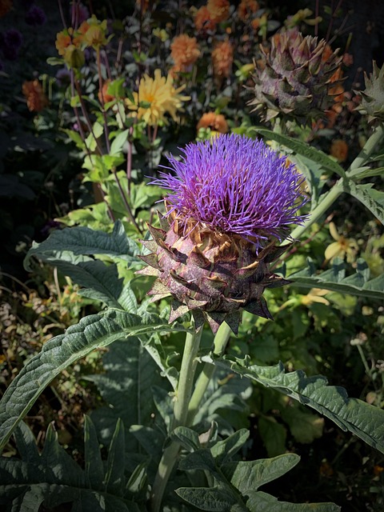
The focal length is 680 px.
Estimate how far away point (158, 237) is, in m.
0.385
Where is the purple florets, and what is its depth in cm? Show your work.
Pixel: (234, 188)
Edges: (162, 172), (302, 204)
Apparent size = sqrt((302 - 162)^2 + (204 - 172)^2) = 144 px
True size: about 7.9 cm
Depth = focal length * true size / apparent size = 680 * 7.9 / 144 = 37.3 cm
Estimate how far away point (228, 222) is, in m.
0.368
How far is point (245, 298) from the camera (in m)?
0.368
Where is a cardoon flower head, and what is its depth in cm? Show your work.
Pixel: (223, 229)
Edges: (196, 322), (249, 139)
Apparent size = sqrt((249 - 196)^2 + (322 - 139)^2) = 191 px
True size: about 10.4 cm
Depth = focal length * true size / apparent size = 680 * 10.4 / 191 = 37.0 cm
